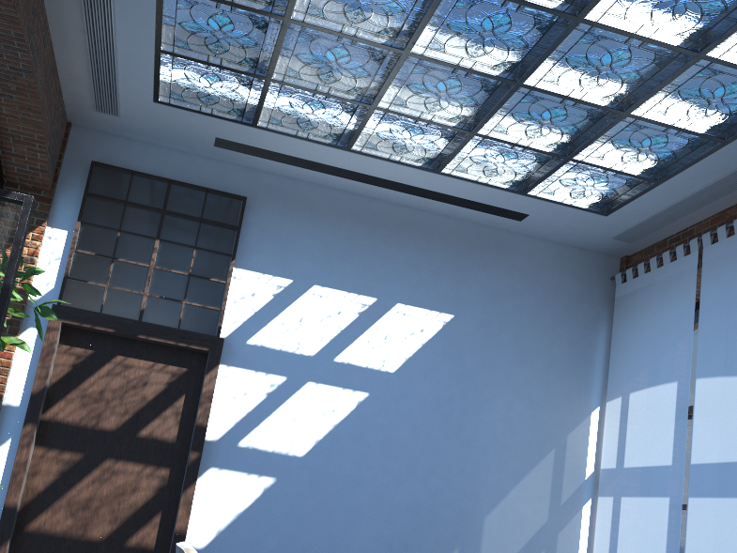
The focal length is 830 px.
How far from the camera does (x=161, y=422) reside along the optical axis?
6.72 metres

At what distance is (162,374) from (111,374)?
41cm

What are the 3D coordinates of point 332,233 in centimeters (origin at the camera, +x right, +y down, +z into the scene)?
(-32, -38, 747)

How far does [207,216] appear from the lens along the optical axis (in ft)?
23.5

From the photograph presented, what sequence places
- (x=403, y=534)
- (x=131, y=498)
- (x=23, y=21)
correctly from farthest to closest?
(x=403, y=534)
(x=131, y=498)
(x=23, y=21)

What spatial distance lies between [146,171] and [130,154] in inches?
7.8

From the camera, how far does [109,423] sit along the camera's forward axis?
6.61 metres

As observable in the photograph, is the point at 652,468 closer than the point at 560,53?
No

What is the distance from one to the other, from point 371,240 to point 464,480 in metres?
2.28

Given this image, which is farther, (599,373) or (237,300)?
(599,373)

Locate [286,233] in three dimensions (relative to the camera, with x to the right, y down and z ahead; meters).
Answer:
(-0.72, -0.38, 7.36)

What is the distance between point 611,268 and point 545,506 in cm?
238

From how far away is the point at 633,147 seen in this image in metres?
6.11

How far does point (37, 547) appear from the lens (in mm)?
6238

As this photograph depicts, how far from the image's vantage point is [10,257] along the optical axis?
13.6ft

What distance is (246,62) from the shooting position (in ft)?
18.9

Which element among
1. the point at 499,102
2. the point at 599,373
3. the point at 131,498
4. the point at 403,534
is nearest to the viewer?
the point at 499,102

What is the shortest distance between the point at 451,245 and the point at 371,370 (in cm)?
142

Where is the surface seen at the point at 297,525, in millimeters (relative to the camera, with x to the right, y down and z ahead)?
(-589, 2056, 6743)

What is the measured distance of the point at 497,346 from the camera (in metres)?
7.61

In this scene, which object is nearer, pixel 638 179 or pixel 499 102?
pixel 499 102

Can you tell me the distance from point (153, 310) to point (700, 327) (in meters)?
4.38

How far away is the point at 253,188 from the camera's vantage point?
24.2 feet
